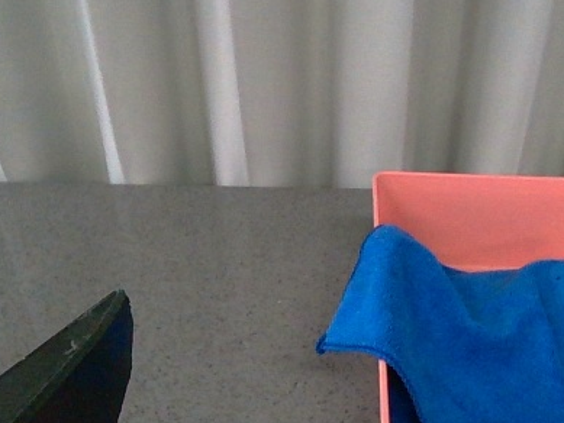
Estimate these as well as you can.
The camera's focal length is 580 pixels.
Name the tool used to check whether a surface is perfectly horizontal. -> a spirit level
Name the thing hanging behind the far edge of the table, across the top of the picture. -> a pale grey curtain
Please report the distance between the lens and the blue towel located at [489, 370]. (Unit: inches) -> 15.3
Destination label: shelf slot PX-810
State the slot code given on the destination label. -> PX-810
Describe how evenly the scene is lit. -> The light is soft and fairly even, with no harsh glare.
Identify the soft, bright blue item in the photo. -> It is a blue cloth, like a towel, draped over the side of a bin.
